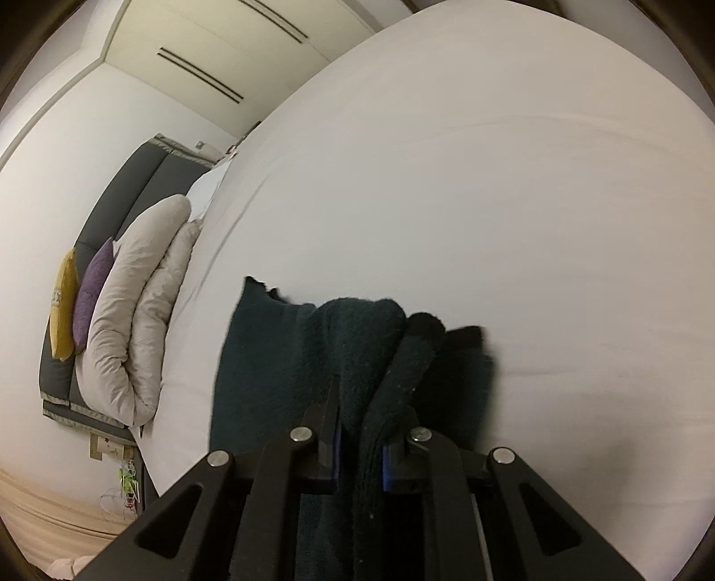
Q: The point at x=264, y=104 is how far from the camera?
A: 171.5 cm
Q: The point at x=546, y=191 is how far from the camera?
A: 13.4 cm
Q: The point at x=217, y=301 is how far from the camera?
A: 46.4 cm
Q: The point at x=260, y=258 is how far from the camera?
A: 38.7 cm
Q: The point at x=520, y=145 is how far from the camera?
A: 15.4 cm
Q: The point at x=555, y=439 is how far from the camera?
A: 9.4 cm
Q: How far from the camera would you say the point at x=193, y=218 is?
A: 106.7 cm
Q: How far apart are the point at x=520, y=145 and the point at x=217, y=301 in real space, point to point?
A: 50.7 cm
